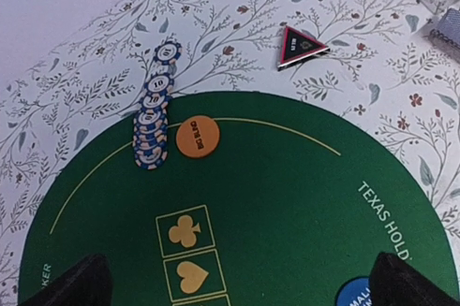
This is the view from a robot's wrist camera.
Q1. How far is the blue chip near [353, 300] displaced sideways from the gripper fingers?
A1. About 9.9 cm to the right.

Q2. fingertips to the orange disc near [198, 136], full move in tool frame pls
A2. The gripper should go 4.6 cm to the left, 8.1 cm down and 23.4 cm forward.

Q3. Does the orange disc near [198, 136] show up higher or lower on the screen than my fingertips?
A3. In the camera image, the orange disc near [198, 136] appears higher than the fingertips.

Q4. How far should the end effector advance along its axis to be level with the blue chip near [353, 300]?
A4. Estimated 8.0 cm.

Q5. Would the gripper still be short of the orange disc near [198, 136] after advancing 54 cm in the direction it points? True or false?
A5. false

